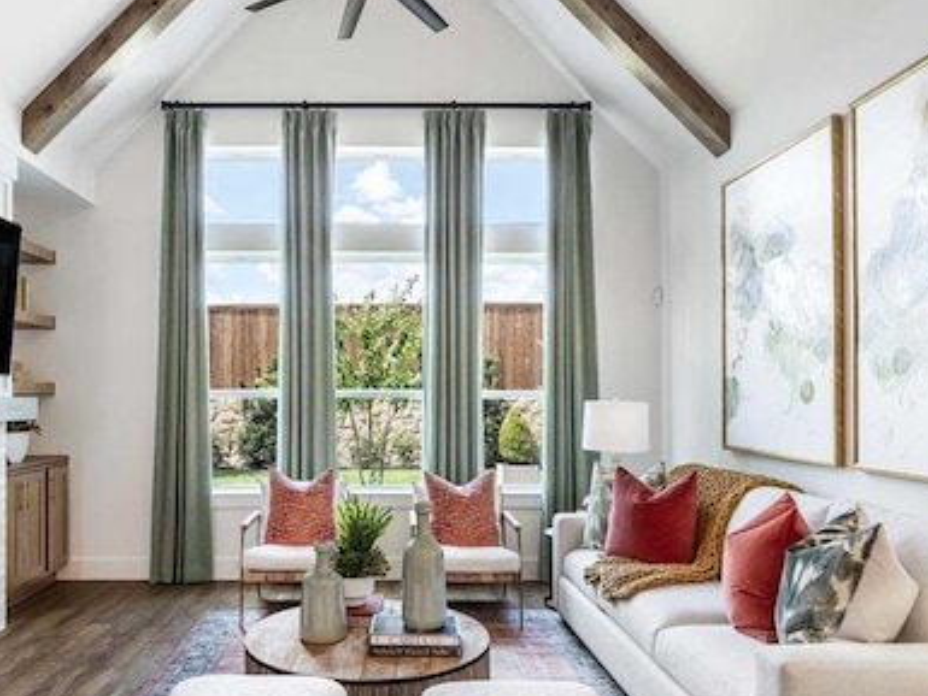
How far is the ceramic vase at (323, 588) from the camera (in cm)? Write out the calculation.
Edges: (323, 541), (323, 648)
True span ≈ 39.3 cm
Span in the image = 648 − 541 = 107 px
Focal length ≈ 810 px
Distance = focal length × true span / span in the image = 810 × 39.3 / 107 = 297.5 cm
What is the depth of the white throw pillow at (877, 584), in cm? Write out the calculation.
Edges: (886, 525), (841, 639)
True span ≈ 36.3 cm
Span in the image = √((886 − 841)² + (639 − 525)²) = 123 px
Distance = focal length × true span / span in the image = 810 × 36.3 / 123 = 239.0 cm
